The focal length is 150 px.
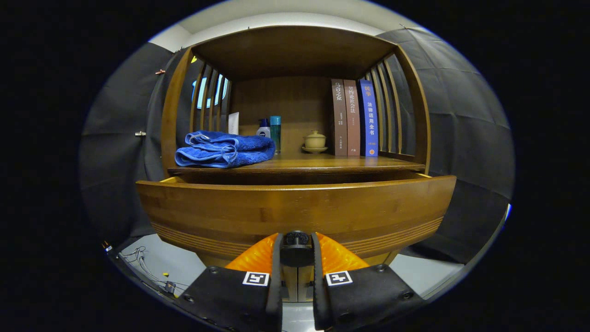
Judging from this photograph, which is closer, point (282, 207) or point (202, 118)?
point (282, 207)

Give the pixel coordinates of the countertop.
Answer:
[322, 162]

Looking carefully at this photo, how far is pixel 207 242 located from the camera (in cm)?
15.5

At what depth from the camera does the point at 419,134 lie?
0.231 metres

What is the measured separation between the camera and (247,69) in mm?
401

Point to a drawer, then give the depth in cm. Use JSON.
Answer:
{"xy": [295, 212], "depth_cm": 15.0}

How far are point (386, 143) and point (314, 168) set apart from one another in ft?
0.960

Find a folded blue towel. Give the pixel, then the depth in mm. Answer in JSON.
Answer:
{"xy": [223, 148], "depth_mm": 241}

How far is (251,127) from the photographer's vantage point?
0.545m

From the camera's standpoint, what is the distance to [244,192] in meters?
0.146

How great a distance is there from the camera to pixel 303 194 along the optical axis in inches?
5.80

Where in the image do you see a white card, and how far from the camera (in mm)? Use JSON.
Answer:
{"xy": [233, 122], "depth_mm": 467}

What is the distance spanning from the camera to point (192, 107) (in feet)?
0.958

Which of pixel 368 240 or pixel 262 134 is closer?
pixel 368 240

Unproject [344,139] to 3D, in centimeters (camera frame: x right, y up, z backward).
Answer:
(12.9, 10.5, -39.7)

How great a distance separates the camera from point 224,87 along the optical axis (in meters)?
0.457

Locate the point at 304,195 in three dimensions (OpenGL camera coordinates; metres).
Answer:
(0.006, -0.026, -0.147)

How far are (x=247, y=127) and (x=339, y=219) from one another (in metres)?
0.529

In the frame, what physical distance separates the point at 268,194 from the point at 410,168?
264mm

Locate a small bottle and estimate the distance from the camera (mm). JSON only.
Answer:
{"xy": [263, 129], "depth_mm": 495}

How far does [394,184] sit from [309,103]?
0.499 m

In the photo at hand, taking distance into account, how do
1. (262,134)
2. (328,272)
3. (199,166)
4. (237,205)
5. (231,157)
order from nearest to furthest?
(328,272)
(237,205)
(231,157)
(199,166)
(262,134)
